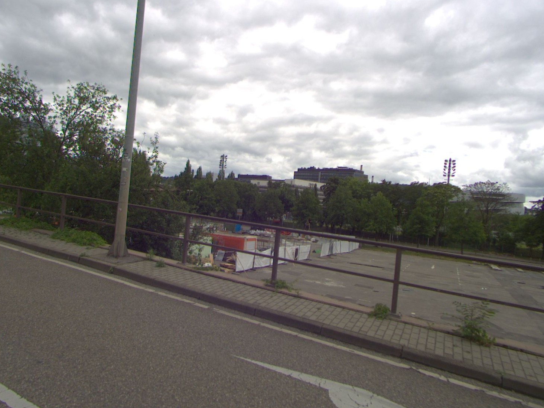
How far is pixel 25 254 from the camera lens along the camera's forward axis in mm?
7260

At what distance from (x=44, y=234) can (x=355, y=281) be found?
1163 inches

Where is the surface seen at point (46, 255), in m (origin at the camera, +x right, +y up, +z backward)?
(-4.74, -1.05, -7.44)

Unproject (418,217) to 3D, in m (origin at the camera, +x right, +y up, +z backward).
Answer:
(28.89, -2.59, -74.17)

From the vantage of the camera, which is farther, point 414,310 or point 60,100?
point 414,310

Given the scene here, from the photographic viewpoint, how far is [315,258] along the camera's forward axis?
48.8 m

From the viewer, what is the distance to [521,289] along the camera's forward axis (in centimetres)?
4119

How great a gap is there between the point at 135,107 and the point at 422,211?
75.1 meters

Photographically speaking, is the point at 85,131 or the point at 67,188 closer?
the point at 67,188

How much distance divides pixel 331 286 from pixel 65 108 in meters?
23.7

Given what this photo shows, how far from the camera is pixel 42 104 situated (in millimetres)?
11909

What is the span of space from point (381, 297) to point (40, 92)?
25.5 metres

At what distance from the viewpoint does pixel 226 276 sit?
98.1 feet

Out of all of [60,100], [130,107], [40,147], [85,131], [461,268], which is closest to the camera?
[130,107]

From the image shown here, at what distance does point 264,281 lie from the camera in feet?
97.0

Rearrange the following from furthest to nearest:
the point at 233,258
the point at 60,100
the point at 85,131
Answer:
1. the point at 233,258
2. the point at 60,100
3. the point at 85,131

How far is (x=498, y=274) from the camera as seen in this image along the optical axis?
51.9 metres

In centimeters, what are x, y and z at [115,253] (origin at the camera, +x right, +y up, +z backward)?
(-317, -97, -723)

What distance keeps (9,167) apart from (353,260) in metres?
44.9

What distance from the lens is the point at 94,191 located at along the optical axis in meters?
10.3

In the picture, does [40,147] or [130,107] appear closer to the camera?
[130,107]

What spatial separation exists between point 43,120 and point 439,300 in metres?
29.4

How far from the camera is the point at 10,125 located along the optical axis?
11.5m
